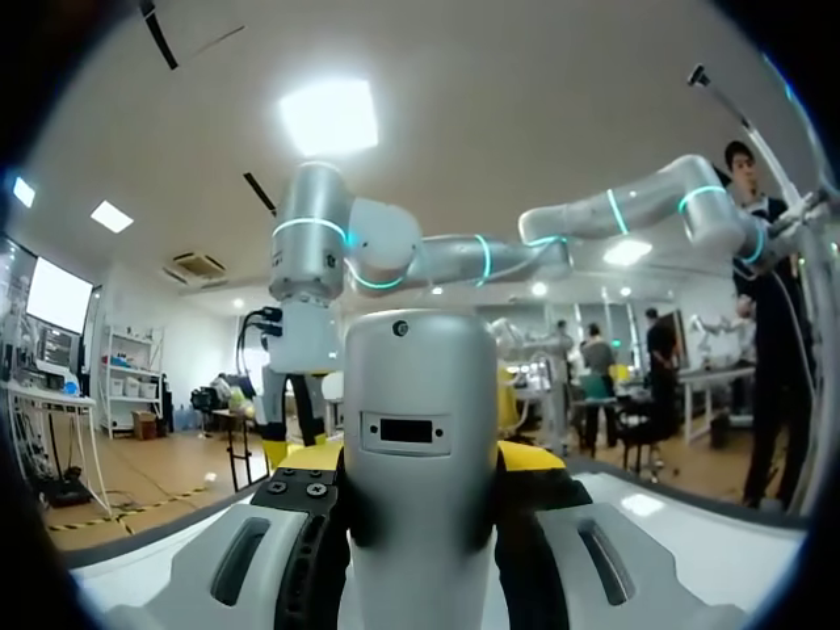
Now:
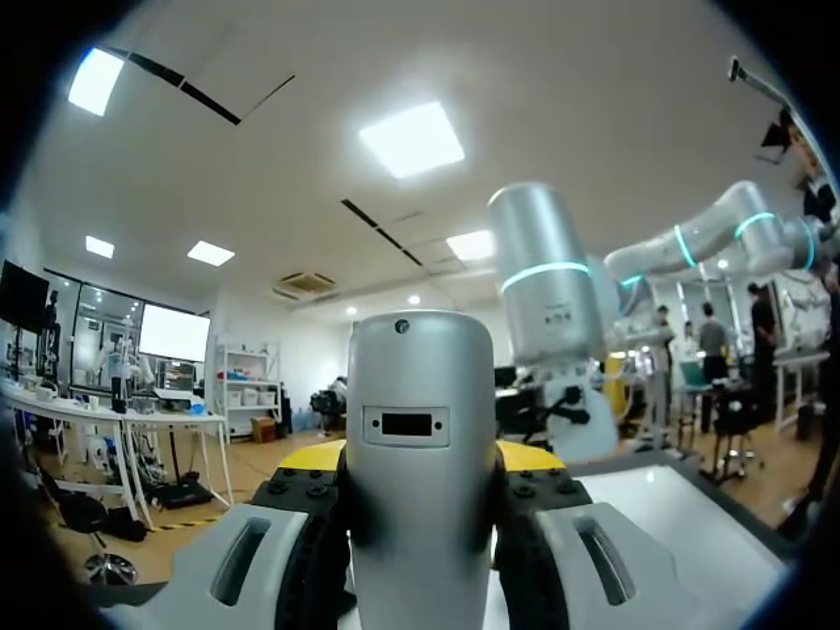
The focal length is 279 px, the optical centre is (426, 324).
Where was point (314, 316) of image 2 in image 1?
[200, 305]
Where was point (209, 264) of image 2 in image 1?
[108, 229]
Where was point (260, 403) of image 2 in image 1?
[141, 395]
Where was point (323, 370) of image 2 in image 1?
[205, 365]
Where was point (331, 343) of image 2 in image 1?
[215, 336]
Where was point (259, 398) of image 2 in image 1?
[140, 389]
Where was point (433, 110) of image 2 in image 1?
[359, 89]
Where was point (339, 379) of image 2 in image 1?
[220, 376]
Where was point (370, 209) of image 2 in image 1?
[270, 188]
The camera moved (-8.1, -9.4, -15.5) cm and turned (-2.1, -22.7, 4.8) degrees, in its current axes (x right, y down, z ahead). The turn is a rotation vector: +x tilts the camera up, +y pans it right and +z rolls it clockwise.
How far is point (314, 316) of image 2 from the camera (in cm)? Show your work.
Same point in image 1: (200, 305)
Lens distortion: too large to triangulate
Estimated depth ≈ 552.1 cm
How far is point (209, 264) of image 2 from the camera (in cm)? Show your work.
Same point in image 1: (108, 229)
Lens distortion: too large to triangulate
Estimated depth ≈ 300.4 cm
